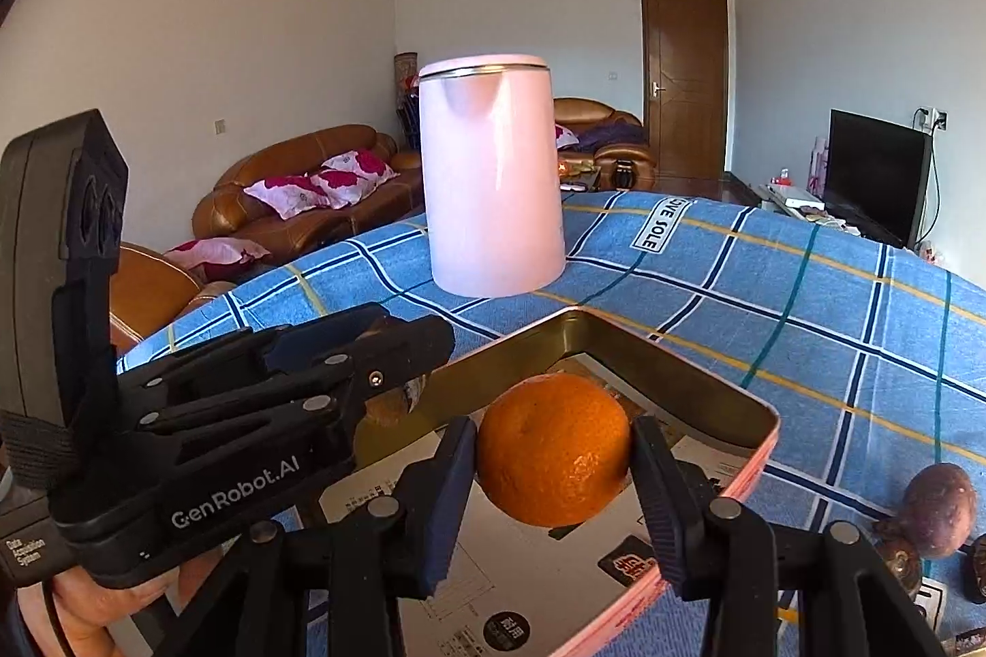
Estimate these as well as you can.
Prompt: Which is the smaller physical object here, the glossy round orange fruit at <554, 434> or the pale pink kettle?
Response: glossy round orange fruit

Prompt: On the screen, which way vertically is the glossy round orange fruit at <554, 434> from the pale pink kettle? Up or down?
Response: down

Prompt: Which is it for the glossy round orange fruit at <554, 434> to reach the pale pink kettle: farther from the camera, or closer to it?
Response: farther

